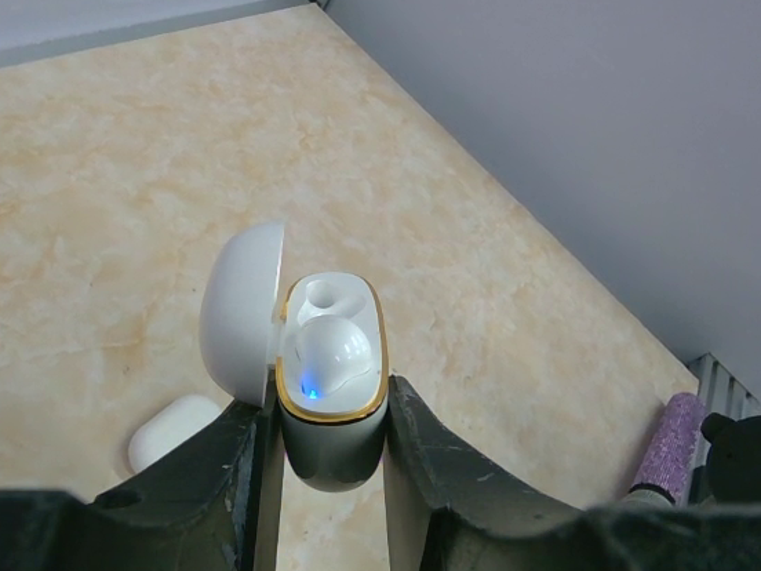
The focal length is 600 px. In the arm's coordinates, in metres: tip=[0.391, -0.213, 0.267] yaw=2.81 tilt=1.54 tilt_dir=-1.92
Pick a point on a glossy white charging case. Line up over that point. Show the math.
Glossy white charging case: at (310, 339)
Where the gripper would land: (330, 390)
Gap right in the image ≈ -0.018 m
Gap up in the image ≈ -0.009 m (measured parallel to the ground, though from here the point appears above the landing spot)
Image right, in the arm's axes = (cos(yaw), sin(yaw)) = (cos(2.81), sin(2.81)) = (-0.946, 0.326)
Image up, in the arm's axes = (-sin(yaw), cos(yaw)) = (-0.326, -0.946)
Move = gap right × image right + gap up × image up = -0.018 × (-0.946, 0.326) + (-0.009) × (-0.326, -0.946) = (0.020, 0.003) m
Goal = tip + move = (0.391, -0.213) + (0.020, 0.003) = (0.411, -0.210) m
Distance to move = √(0.020² + 0.003²) = 0.02022 m
Lined up before moving (within 0.02 m)? 0.02022 ≥ 0.02, so no
